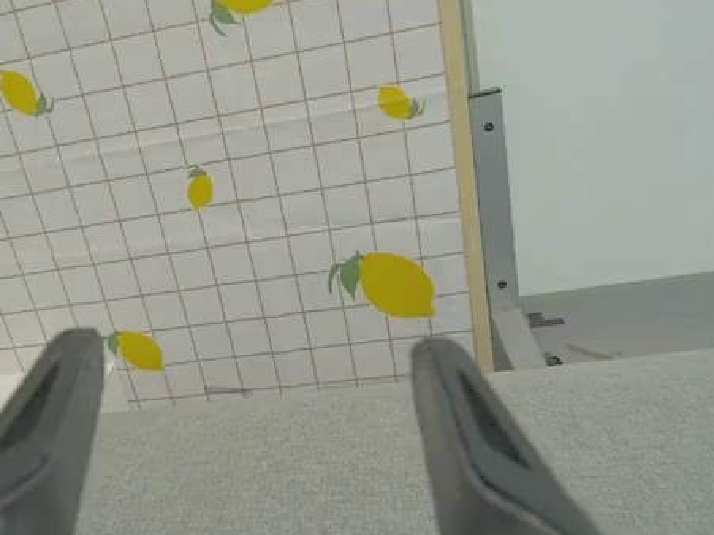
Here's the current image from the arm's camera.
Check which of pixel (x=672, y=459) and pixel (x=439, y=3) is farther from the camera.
pixel (x=439, y=3)
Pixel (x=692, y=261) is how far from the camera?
1.105 m
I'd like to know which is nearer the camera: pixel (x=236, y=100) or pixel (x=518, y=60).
pixel (x=236, y=100)
